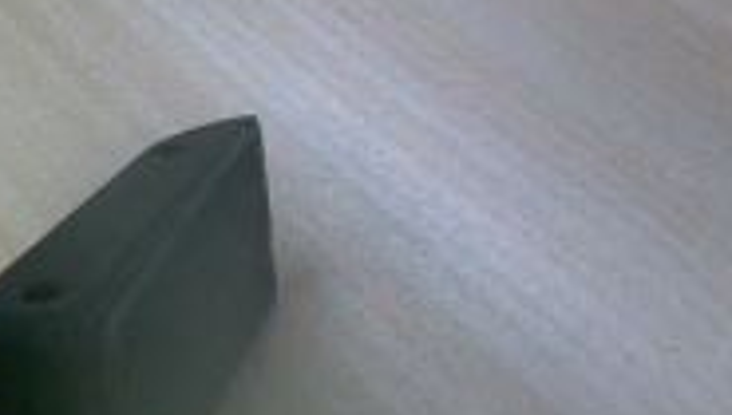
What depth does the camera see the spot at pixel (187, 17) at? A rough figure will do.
5 in
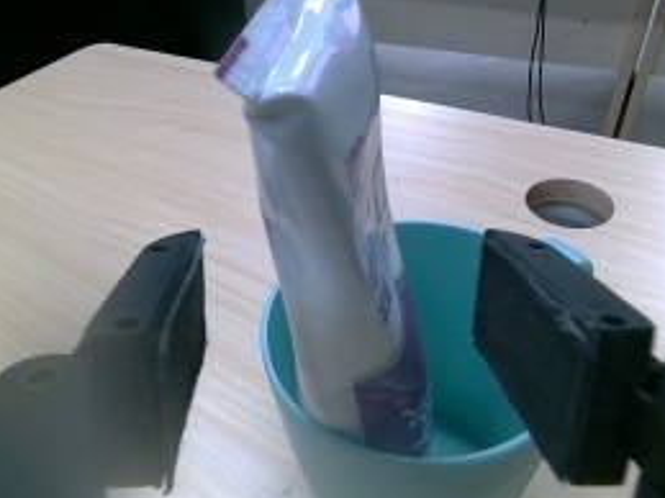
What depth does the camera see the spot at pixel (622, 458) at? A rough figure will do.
3 in
